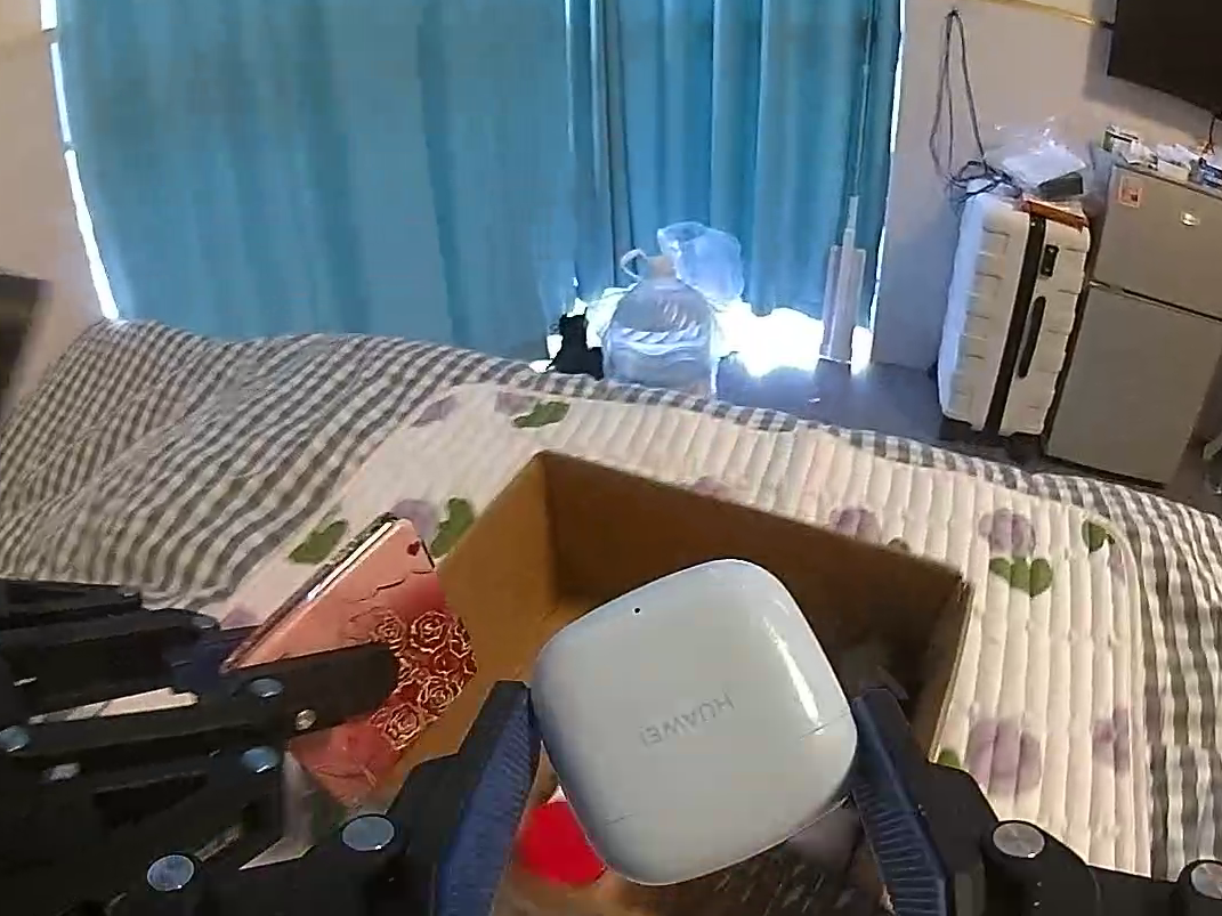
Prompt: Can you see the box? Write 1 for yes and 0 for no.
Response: 1

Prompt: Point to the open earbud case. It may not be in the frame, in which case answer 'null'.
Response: null

